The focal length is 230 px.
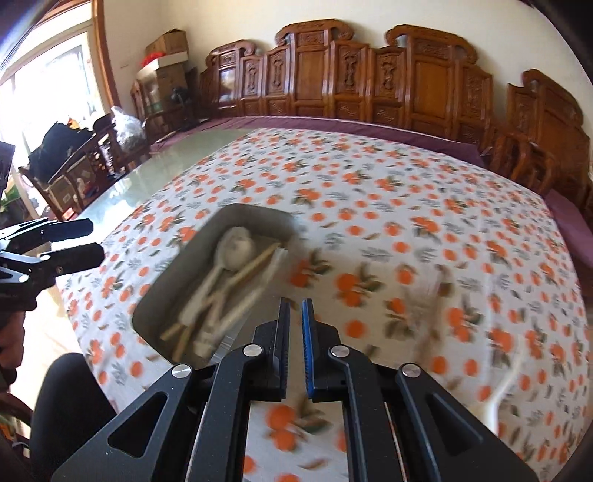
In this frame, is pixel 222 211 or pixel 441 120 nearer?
pixel 222 211

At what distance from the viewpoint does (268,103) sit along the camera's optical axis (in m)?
1.318

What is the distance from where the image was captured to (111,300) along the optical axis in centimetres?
26.7

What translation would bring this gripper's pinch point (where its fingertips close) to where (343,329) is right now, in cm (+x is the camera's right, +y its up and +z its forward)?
(4.8, -4.5, 9.2)

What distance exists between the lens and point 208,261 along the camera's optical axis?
11.59 inches

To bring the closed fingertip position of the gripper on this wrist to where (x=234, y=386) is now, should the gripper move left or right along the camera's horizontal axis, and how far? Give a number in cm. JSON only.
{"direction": "left", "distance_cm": 2.0}

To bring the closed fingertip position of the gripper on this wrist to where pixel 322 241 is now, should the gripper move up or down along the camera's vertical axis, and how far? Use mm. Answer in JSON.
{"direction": "up", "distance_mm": 48}

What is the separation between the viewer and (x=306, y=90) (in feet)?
3.789

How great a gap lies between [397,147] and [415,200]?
0.266 m

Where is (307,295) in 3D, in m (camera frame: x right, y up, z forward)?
(0.013, -0.051, 0.255)

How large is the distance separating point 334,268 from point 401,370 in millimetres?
212

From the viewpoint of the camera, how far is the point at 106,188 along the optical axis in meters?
0.914

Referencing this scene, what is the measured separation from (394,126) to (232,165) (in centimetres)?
97.4

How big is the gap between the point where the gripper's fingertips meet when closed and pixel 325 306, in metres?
0.120

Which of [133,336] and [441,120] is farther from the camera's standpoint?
[441,120]

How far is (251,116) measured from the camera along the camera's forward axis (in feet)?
4.575

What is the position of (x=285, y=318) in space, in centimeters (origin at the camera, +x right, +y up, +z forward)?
(-0.4, -3.2, 10.3)

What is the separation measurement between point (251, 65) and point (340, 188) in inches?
59.05

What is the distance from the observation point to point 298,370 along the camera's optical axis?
196 millimetres

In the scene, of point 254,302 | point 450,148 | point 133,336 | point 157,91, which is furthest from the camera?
point 157,91

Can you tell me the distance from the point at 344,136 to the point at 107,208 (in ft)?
2.419

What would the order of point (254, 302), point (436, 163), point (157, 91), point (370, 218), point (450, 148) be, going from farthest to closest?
point (157, 91)
point (450, 148)
point (436, 163)
point (370, 218)
point (254, 302)

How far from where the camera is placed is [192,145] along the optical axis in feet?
2.380

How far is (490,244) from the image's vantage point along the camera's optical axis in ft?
0.888

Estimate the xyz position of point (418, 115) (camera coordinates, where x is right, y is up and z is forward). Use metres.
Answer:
(0.652, 0.712, 0.920)

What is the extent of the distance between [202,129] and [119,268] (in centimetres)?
140.1

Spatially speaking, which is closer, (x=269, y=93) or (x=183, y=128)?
(x=269, y=93)
